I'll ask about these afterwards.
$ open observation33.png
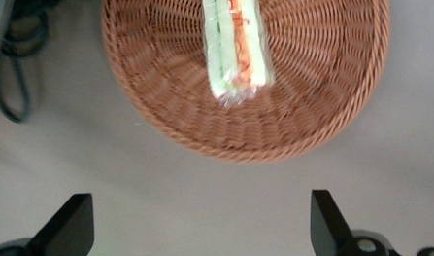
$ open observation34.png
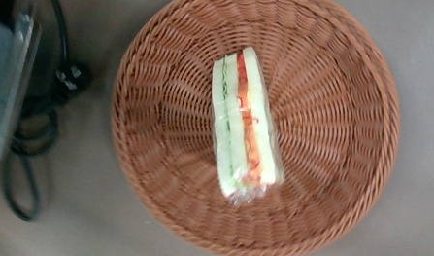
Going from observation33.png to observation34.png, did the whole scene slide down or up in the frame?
Down.
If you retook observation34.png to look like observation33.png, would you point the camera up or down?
Down.
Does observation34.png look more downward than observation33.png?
No.
